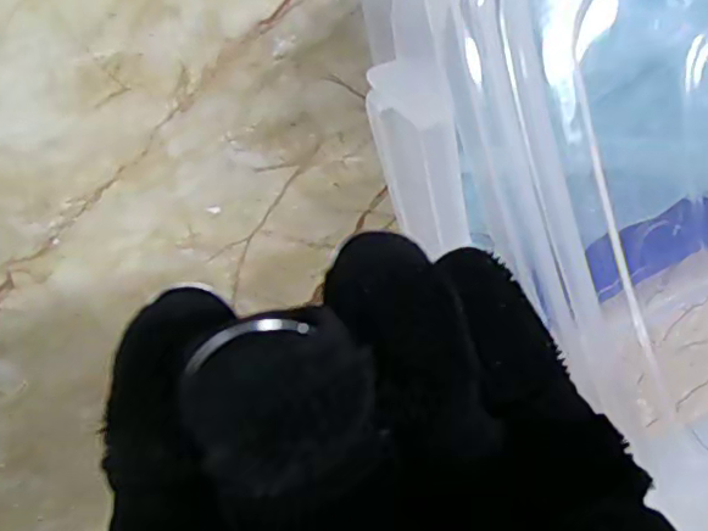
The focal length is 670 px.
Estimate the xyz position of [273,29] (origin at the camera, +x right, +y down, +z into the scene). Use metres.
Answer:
(-0.020, -0.063, 0.193)

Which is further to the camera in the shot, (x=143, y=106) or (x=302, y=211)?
(x=302, y=211)

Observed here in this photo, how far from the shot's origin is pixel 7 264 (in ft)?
0.683

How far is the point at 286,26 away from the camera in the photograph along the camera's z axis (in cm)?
19.4

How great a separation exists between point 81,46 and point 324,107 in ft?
0.205

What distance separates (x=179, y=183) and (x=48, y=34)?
0.048 metres

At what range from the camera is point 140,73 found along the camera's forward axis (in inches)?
7.49

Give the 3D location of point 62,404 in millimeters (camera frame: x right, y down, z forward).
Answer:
(-91, 46, 240)

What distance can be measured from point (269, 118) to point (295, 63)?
0.018 m

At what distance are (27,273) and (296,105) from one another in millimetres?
88

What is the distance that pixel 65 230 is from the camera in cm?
20.8

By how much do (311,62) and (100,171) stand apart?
0.064 m

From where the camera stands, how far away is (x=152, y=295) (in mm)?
228

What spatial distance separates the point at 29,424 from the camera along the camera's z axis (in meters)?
0.240

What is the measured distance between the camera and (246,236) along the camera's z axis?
22.7 cm

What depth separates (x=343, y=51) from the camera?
7.95 inches

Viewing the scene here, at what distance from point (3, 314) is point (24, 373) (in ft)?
0.075

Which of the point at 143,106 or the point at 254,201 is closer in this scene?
the point at 143,106

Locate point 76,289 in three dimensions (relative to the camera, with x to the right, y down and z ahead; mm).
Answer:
(-79, 8, 219)

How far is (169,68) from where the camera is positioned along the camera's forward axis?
191 mm
